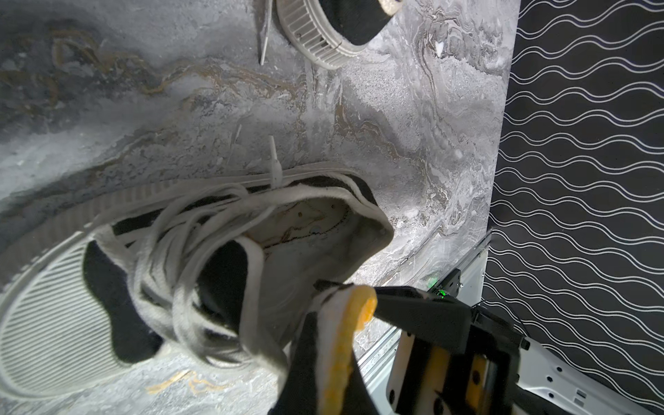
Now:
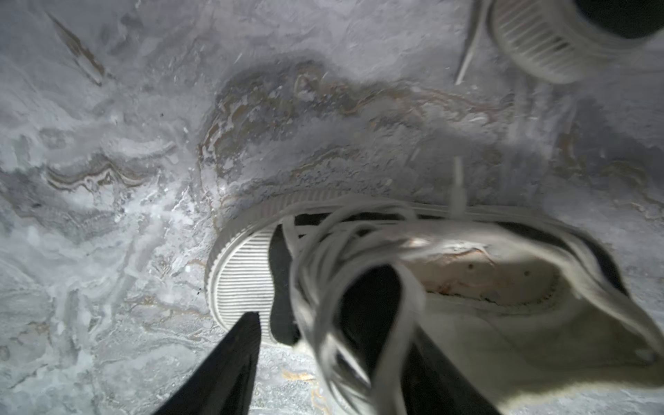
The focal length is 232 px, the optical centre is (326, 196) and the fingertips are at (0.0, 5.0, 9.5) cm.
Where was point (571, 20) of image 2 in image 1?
[325, 26]
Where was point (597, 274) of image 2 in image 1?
[361, 198]
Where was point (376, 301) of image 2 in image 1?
[227, 274]
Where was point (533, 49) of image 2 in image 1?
[308, 43]
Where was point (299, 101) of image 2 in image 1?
[70, 76]
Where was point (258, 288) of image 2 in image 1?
[82, 325]
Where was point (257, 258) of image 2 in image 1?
[66, 292]
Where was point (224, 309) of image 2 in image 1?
[29, 376]
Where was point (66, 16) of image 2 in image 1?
out of view
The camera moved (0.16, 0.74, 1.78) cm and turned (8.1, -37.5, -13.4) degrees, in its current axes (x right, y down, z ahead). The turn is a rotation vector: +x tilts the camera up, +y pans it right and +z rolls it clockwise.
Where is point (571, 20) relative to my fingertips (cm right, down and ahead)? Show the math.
In image 1: (325, 26)
Lens distortion: small, but non-square pixels can throw off triangulation
Estimated depth ≈ 11.1 cm
Right of the camera ≈ 11.8 cm
Down from the camera ≈ -7.9 cm
From the fingertips = (right, down, depth) - fingertips = (11.8, -7.9, 11.1) - (0.0, 5.0, 9.5) = (11.8, -12.9, 1.6) cm
Is that point where the fingertips would close? no
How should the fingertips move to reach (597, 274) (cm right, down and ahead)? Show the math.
In image 1: (361, 198)
Lens distortion: small
Corrected for the turn = (361, 198) rotated by (-8.1, 37.5, 13.4) degrees = (560, 276)
Disparity in x = 560 - 597 = -37 px
Pixels from centre = 560 - 326 = 234 px
Depth = (focal length × move right - pixels from centre × move ahead) / disparity = (232 × 0.16 - 234 × 1.78) / (-37) = (37.12 - 416.52) / (-37) = -379.4 / (-37) = 10.3 cm
Right of the camera ≈ 12.0 cm
Down from the camera ≈ 3.3 cm
From the fingertips = (right, down, depth) - fingertips = (12.0, 3.3, 10.3) - (0.0, 5.0, 9.5) = (12.0, -1.7, 0.8) cm
Is that point where the fingertips would close? no
